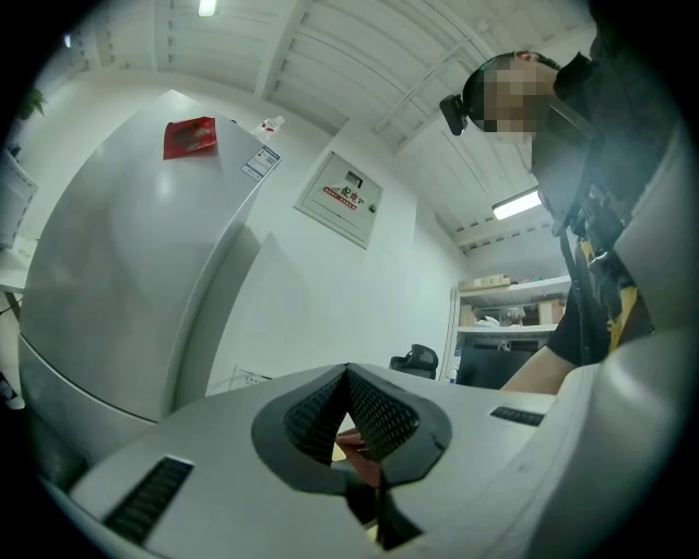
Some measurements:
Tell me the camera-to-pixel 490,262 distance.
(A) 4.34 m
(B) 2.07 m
B
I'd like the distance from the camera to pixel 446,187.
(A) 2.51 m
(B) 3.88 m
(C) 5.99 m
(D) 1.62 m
D
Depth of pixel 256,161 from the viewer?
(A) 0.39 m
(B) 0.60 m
A
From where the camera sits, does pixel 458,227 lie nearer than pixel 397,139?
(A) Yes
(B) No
B
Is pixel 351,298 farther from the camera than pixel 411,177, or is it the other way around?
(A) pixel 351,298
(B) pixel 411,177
B
